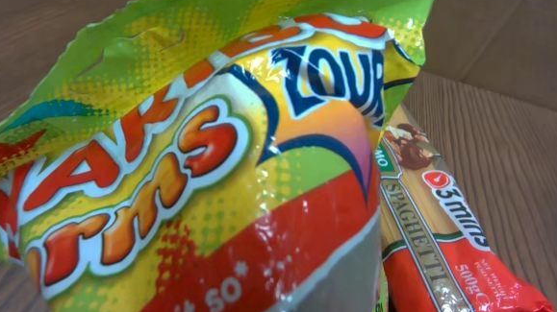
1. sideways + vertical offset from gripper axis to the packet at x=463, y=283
You'd move 11.4cm right and 7.1cm down.
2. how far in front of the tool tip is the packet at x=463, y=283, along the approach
4.7cm ahead.
